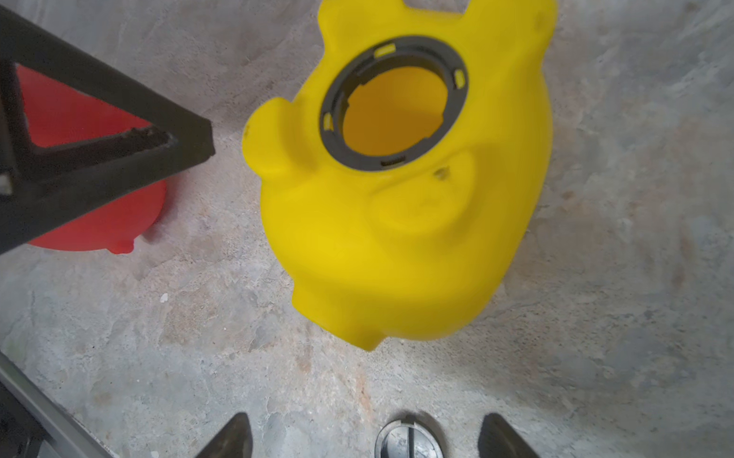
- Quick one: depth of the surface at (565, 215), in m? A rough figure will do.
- 0.16m
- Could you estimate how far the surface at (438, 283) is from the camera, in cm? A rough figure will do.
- 9cm
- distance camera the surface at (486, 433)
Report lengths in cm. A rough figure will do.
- 9cm
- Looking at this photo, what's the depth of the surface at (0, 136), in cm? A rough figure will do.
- 9cm
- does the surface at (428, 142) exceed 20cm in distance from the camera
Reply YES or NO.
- NO
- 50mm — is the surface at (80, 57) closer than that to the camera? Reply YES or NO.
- NO
